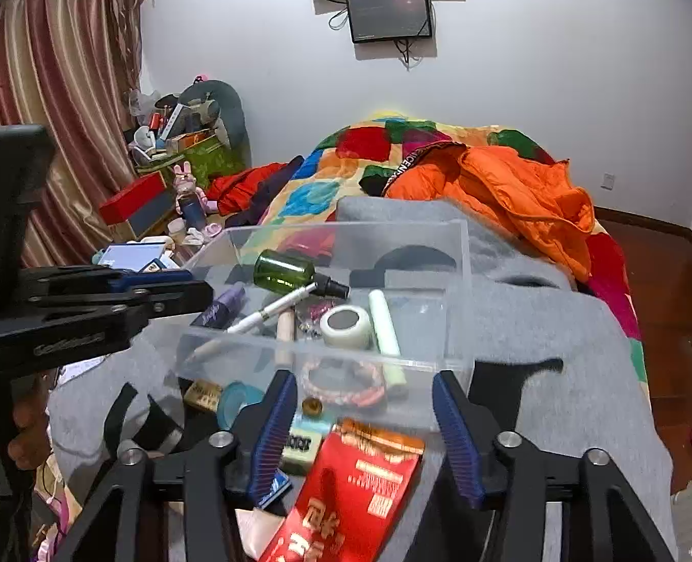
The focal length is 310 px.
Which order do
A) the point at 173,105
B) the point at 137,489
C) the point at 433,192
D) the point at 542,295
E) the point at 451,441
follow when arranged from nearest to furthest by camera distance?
the point at 137,489 < the point at 451,441 < the point at 542,295 < the point at 433,192 < the point at 173,105

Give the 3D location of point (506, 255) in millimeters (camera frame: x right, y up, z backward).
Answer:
(232, 39, -415)

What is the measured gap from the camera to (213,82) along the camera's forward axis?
1537 mm

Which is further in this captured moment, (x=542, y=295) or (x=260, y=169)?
(x=260, y=169)

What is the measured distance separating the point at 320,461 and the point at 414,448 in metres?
0.053

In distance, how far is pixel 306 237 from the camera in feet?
1.015

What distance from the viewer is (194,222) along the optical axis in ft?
3.675

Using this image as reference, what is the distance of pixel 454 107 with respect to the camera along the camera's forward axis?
1.415 meters

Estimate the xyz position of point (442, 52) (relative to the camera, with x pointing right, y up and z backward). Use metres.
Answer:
(0.464, 1.161, -1.228)

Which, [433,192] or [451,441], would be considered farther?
[433,192]

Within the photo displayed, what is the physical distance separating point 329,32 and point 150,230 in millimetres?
1322

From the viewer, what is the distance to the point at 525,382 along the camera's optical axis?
0.629 ft

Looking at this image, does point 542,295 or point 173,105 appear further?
point 173,105

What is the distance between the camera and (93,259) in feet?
4.308

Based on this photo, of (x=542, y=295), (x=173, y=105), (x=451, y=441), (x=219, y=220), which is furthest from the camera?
(x=173, y=105)

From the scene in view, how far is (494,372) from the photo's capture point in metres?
0.211

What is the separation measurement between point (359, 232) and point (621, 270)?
1.956ft

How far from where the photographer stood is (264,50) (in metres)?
1.416

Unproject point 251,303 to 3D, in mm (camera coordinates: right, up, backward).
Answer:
(-103, -24, -335)

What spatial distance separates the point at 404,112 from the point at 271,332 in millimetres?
1606

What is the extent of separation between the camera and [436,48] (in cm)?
122.5

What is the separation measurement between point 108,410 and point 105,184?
186.7 centimetres

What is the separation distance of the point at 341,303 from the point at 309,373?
13.6cm
